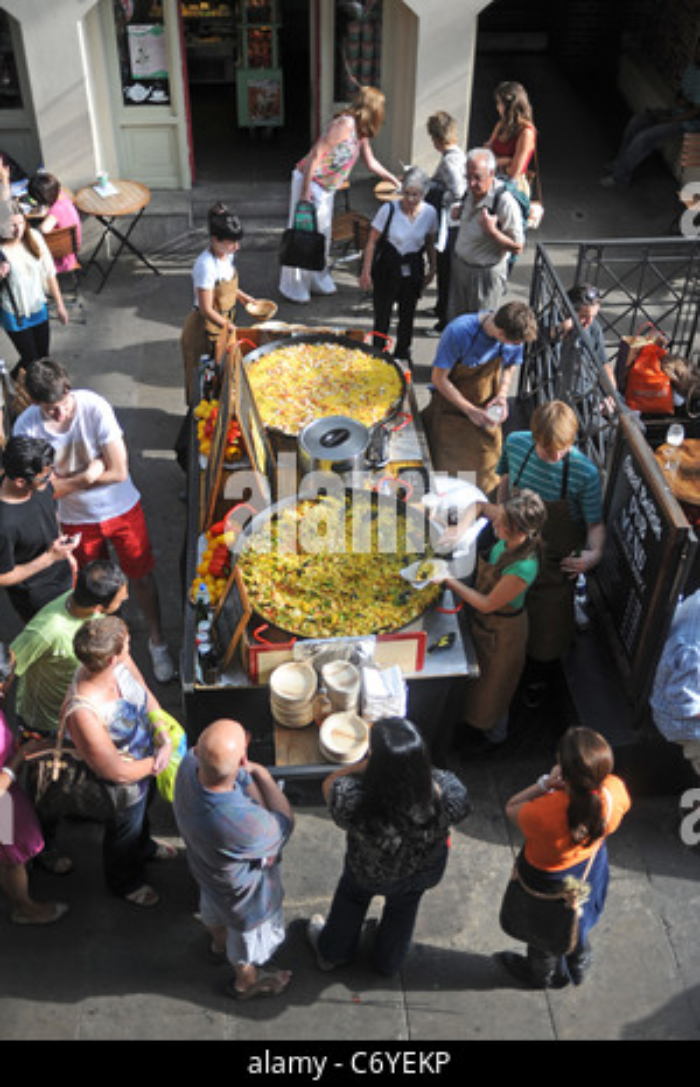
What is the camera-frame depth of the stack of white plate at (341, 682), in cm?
491.8
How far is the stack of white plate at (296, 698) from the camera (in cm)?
490.2
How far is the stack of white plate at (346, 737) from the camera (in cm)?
487.1
